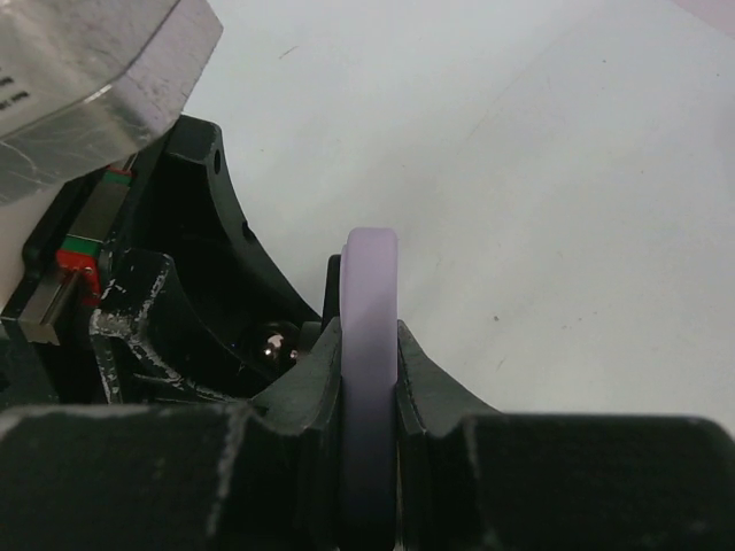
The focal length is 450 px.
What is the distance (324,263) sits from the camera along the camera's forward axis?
0.372 metres

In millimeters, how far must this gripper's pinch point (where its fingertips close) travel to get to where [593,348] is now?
277

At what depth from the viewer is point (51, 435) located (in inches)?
1.32

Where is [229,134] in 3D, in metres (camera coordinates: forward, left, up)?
(0.411, 0.132, 0.132)

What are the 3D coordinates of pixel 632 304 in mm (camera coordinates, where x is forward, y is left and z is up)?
(373, -217, -22)

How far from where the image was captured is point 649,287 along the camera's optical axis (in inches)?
14.94

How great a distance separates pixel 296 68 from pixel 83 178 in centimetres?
38.7

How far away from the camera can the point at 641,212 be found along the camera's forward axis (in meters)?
0.405

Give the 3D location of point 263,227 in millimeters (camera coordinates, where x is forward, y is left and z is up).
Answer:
(380, 92, 43)

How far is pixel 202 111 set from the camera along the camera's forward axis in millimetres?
418

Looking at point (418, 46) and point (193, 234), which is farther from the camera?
point (418, 46)

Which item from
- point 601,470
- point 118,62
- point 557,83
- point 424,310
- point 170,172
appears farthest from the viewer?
point 557,83

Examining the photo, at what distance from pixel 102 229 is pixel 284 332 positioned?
8.1 centimetres

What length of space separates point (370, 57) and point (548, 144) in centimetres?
19.7

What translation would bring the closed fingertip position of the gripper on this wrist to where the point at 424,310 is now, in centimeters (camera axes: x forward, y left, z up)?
(21.3, -4.3, -0.9)

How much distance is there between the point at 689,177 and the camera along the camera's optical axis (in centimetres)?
42.2

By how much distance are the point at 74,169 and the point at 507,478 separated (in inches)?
3.33

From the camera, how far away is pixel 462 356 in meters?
0.351

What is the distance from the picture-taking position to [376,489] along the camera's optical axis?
0.090m

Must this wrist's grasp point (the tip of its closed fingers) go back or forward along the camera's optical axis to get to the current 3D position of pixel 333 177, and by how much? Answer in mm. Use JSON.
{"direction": "forward", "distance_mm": 252}

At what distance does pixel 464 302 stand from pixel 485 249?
5.2cm

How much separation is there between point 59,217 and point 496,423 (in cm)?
10.3

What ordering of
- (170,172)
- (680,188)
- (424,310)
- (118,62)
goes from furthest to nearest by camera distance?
(680,188) → (424,310) → (170,172) → (118,62)

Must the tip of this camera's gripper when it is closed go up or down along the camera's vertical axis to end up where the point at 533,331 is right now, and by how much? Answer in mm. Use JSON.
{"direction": "down", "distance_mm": 25}

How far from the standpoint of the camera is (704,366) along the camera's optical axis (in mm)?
357

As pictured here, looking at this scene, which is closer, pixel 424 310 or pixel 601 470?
pixel 601 470

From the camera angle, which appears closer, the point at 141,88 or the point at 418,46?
the point at 141,88
